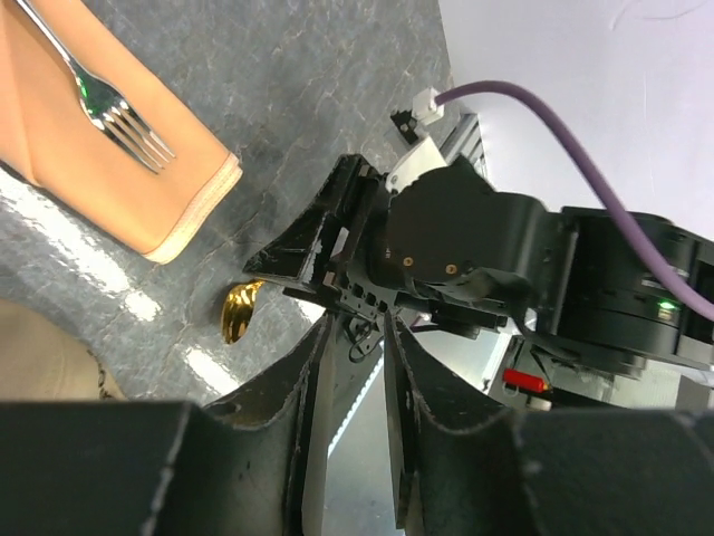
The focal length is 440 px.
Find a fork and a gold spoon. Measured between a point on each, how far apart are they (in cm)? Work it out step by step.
Fork: at (103, 103), depth: about 23.8 cm
Gold spoon: at (239, 306), depth: about 34.5 cm
Offset across the image: about 12.9 cm
Depth offset = 34.5 - 23.8 = 10.7 cm
Distance = sqrt(offset across the image^2 + depth offset^2) = sqrt(12.9^2 + 10.7^2) = 16.8 cm
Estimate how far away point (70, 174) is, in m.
0.228
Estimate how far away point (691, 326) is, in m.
0.215
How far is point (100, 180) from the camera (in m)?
0.240
